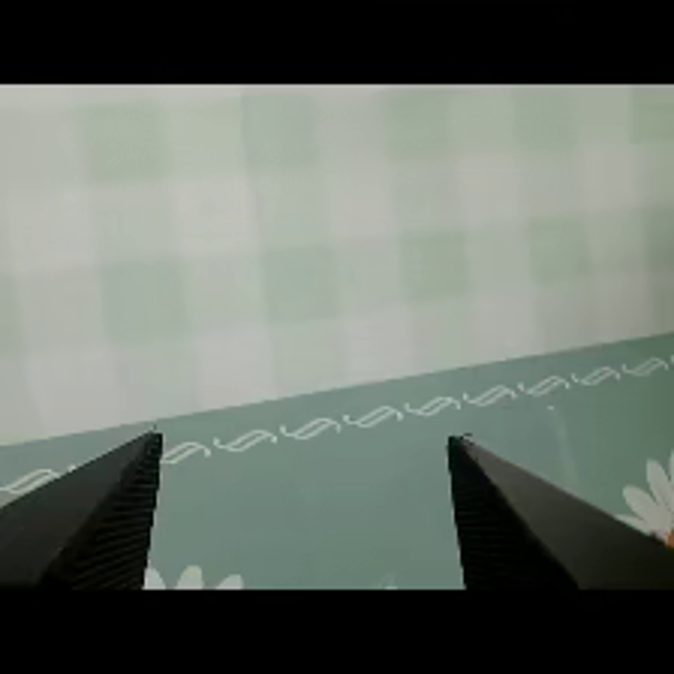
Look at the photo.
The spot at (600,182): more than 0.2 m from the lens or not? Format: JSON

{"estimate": true}

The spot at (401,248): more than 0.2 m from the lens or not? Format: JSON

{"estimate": true}

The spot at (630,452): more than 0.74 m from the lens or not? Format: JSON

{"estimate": false}

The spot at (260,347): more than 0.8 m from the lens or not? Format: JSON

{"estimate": false}

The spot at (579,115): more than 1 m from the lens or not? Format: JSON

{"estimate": false}

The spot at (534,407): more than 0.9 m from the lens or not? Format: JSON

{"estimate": false}

